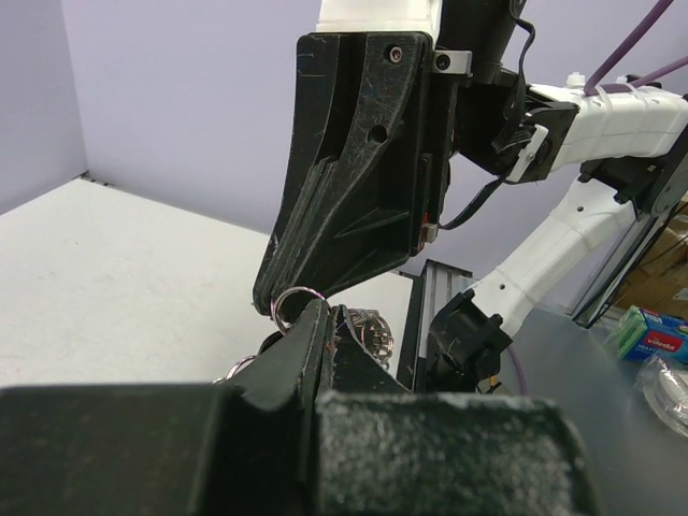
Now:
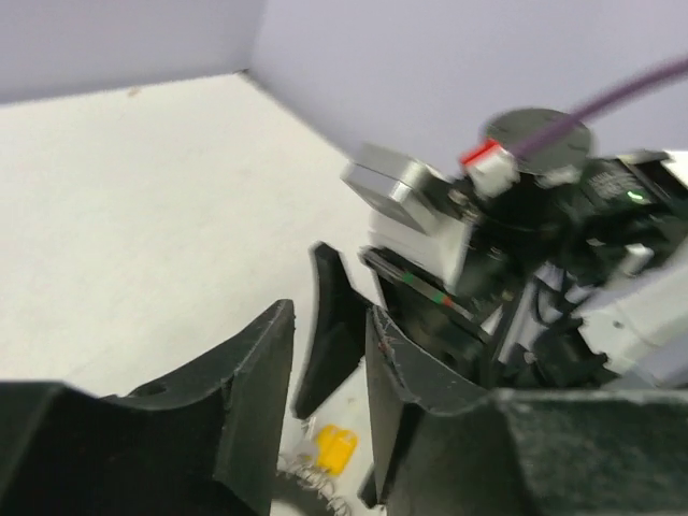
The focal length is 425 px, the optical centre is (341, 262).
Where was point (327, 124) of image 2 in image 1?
[188, 195]
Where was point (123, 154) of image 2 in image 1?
out of view
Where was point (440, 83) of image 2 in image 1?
[273, 122]
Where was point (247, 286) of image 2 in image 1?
hidden
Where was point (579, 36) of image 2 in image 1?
hidden
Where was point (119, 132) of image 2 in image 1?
out of view
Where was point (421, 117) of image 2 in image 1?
[271, 158]
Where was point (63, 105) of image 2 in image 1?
out of view
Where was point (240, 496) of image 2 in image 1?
on the gripper
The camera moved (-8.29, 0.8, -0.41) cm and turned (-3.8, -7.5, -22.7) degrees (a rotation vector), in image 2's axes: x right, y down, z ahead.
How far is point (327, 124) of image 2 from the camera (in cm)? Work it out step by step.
Same point in image 1: (188, 195)
Lens distortion: small
Without the rotation = (188, 195) rotated by (3.8, 7.5, 22.7) degrees = (287, 127)
Shift in x = 287 - 327 = -40 px
Pixels from centre = 287 - 341 = -54 px
Depth = (focal length * move right - pixels from centre * move ahead) / shift = (425 * (-8.29) - (-54) * (-0.41)) / (-40) = (-3523.25 - 22.14) / (-40) = -3545.39 / (-40) = 88.6 cm
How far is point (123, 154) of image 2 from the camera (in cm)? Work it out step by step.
Same point in image 1: out of view, so can't triangulate
Depth by eye ~ 59.2 cm
